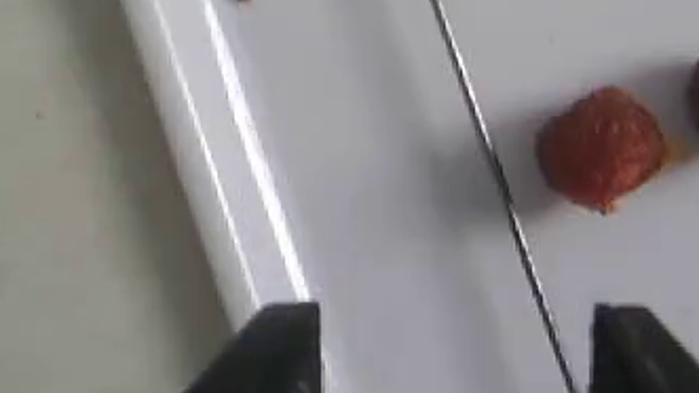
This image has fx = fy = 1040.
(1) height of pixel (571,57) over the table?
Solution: Measured up from the table, pixel (571,57) is at 0.0 centimeters.
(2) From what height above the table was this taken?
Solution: The lens's height over the table is 22.2 centimeters.
